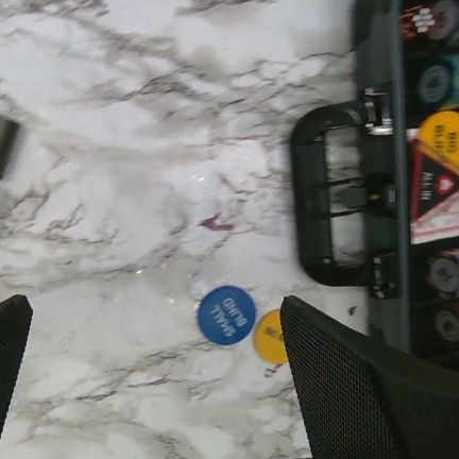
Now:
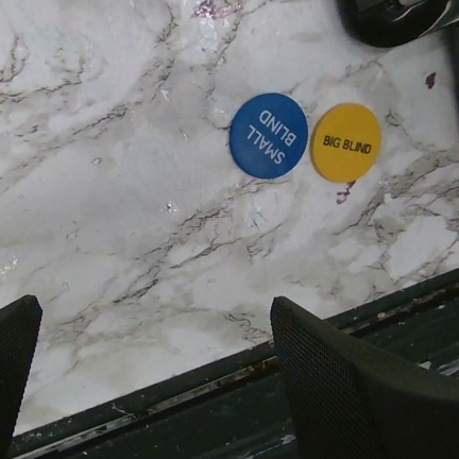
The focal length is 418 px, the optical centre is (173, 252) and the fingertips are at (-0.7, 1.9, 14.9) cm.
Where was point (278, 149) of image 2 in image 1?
[232, 326]
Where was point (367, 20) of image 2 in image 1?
[310, 263]
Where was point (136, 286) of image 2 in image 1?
[97, 391]
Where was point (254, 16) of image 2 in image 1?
[239, 236]
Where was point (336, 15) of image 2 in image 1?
[294, 251]
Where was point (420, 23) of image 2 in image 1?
[343, 278]
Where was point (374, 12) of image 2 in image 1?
[316, 260]
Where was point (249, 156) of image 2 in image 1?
[208, 325]
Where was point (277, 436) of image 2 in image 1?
out of view
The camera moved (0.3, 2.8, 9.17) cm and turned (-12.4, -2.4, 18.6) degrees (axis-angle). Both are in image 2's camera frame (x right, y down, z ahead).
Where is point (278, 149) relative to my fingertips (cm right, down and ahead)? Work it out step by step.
Match in image 1: (232, 326)
Lens distortion: small
With the camera's turn undone = (232, 326) rotated by (12.4, 2.4, -18.6) degrees = (255, 211)
Disparity in y = 211 - 149 = 62 px
Pixels from centre = 211 - 252 = -41 px
Depth = (focal length * move down - pixels from centre * move ahead) / disparity = (418 * 2.8 - (-41) * 9.17) / 62 = (1170.4 - (-375.97)) / 62 = 1546.37 / 62 = 24.9 cm
Right of the camera = (x - centre x) * depth / focal length = (278 - 173) * 24.9 / 418 = 6.3 cm
Down from the camera = (y - centre y) * depth / focal length = (149 - 252) * 24.9 / 418 = -6.1 cm
Offset = (right, down, depth) - fingertips = (6.3, -6.1, 24.9) - (-0.7, 1.9, 14.9) = (7.0, -8.0, 10.0) cm
Between the fingers? no
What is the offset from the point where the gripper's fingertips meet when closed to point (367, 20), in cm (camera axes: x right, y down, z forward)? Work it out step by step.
Match in image 1: (310, 263)
Lens distortion: small
With the camera's turn undone = (310, 263) rotated by (12.4, 2.4, -18.6) degrees = (315, 123)
Disparity in y = 123 - 20 = 103 px
Pixels from centre = 123 - 252 = -129 px
Depth = (focal length * move down - pixels from centre * move ahead) / disparity = (418 * 2.8 - (-129) * 9.17) / 103 = (1170.4 - (-1182.93)) / 103 = 2353.33 / 103 = 22.8 cm
Right of the camera ~ 10.7 cm
Down from the camera ~ -12.8 cm
Offset = (right, down, depth) - fingertips = (10.7, -12.8, 22.8) - (-0.7, 1.9, 14.9) = (11.4, -14.7, 7.9) cm
Between the fingers? no
